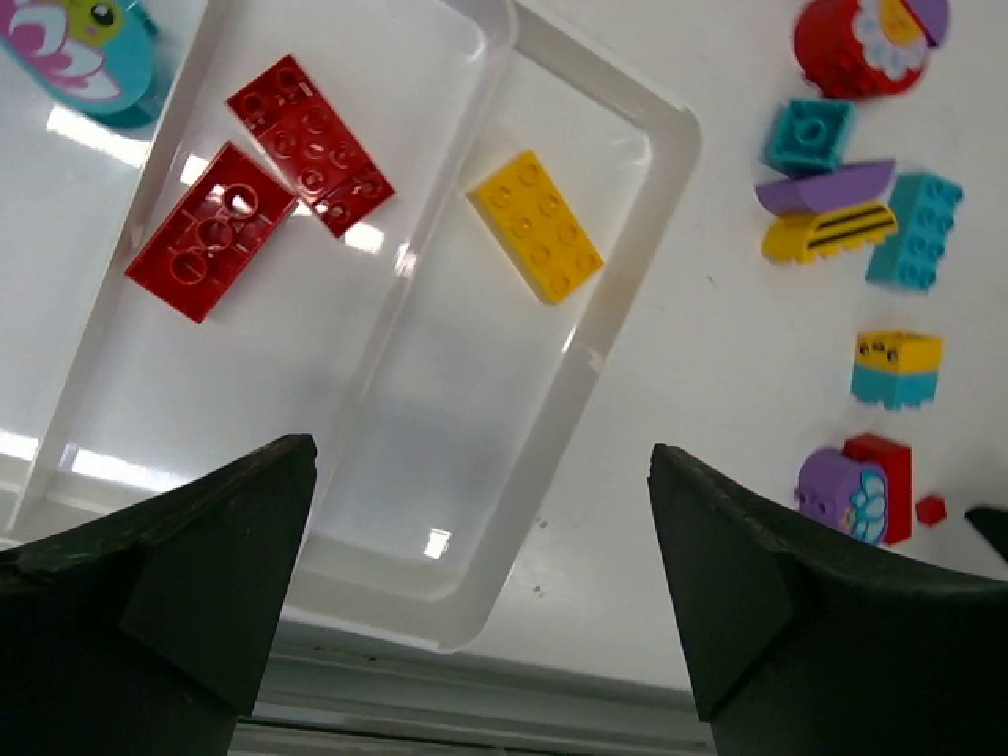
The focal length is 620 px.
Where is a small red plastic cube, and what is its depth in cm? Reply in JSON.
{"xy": [933, 511], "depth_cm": 42.3}
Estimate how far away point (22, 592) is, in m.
0.06
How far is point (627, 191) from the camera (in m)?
0.31
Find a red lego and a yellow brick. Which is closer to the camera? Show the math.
Red lego: at (237, 205), depth ≈ 23.6 cm
Yellow brick: at (520, 203), depth ≈ 27.2 cm
Depths: 23.6 < 27.2
Answer: red lego
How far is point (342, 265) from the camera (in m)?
0.27
